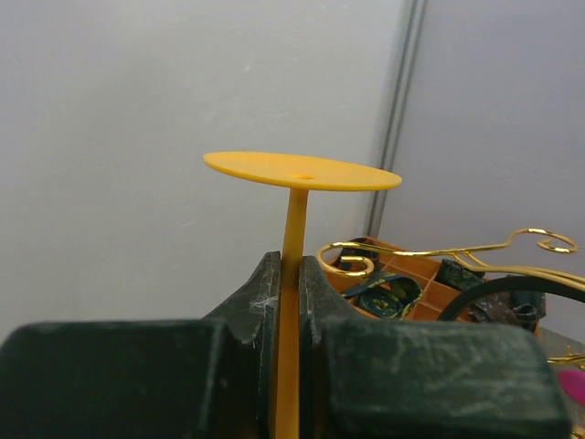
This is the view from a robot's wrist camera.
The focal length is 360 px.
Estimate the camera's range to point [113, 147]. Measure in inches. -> 11.6 inches
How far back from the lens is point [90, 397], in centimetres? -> 3.0 centimetres
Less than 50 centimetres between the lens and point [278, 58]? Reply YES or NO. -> YES
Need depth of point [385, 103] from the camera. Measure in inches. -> 27.8 inches
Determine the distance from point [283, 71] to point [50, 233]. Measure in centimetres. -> 30.7 centimetres
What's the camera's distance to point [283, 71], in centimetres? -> 43.6 centimetres
